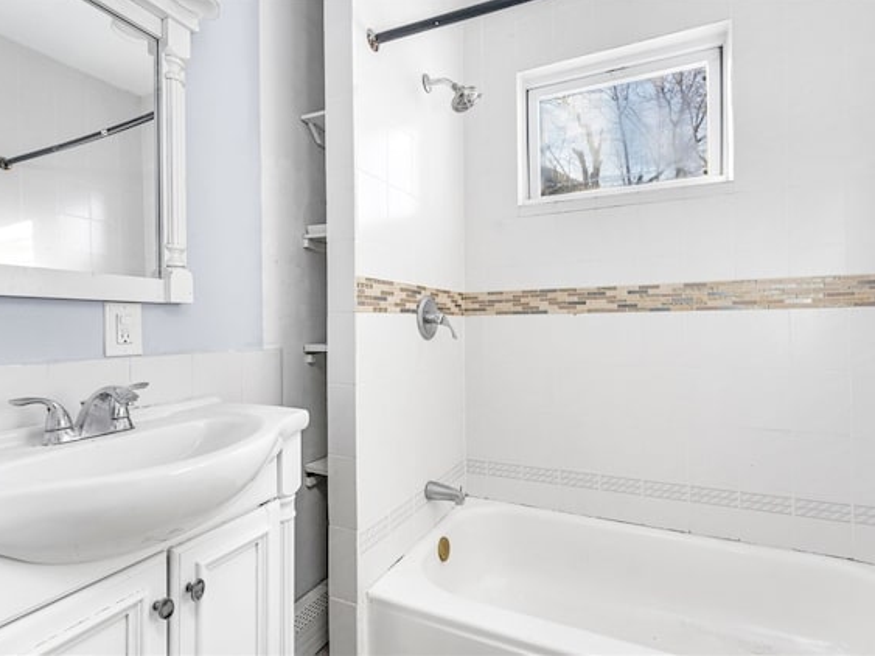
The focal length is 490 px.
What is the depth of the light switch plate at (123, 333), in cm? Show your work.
Edges: (123, 303), (123, 357)
Physical span ~ 11.1 cm
Span in the image = 357 - 303 = 54 px
Depth = focal length * physical span / span in the image = 490 * 11.1 / 54 = 100.7 cm
